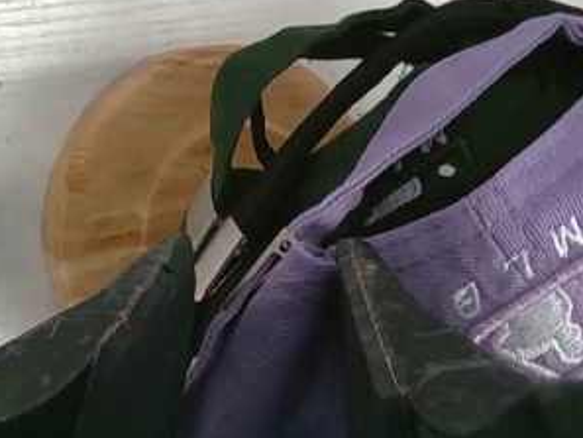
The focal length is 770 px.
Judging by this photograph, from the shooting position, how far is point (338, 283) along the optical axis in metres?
0.14

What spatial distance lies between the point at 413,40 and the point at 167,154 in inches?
6.17

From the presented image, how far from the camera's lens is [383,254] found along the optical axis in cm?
14.6

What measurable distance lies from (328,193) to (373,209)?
0.037ft

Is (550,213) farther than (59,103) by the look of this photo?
No

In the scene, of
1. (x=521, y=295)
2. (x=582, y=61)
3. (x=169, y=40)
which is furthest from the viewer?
(x=169, y=40)

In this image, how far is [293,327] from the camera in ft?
0.49

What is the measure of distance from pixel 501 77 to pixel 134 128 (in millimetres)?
180

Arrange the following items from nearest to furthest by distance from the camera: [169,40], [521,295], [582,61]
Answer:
[521,295] < [582,61] < [169,40]

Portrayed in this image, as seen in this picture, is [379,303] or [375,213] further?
[375,213]

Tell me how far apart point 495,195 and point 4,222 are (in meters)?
0.22

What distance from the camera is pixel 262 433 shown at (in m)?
0.15

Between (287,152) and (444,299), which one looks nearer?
(444,299)

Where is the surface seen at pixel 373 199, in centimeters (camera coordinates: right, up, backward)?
(1.6, 0.4, -15.4)

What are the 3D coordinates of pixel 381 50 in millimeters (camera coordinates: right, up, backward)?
(22, 40, -182)

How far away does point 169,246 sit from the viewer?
0.14m

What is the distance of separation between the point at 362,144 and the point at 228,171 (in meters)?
0.04

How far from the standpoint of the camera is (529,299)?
0.14 meters

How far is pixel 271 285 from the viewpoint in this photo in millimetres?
148

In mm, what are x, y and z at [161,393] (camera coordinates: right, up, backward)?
(-20, -27, -122)

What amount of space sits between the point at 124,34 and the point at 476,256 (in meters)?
0.22

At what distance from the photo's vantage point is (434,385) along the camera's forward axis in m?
0.08

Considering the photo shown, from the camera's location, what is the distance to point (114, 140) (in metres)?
0.30
